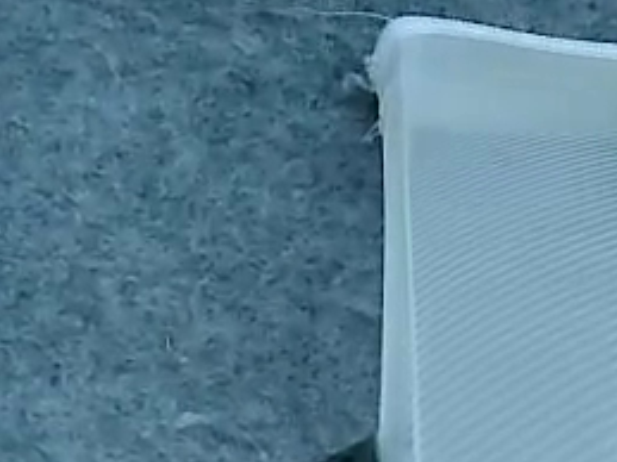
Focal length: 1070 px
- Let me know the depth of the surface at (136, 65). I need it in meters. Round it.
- That's 0.29 m.
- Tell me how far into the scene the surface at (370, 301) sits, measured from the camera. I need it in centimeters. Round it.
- Roughly 28 cm.
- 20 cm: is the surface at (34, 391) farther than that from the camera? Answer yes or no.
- yes
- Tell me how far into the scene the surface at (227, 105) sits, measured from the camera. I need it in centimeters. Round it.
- Approximately 28 cm.
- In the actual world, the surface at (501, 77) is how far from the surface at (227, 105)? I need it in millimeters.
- Approximately 70 mm.
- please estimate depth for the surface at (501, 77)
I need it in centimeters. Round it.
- The depth is 27 cm.
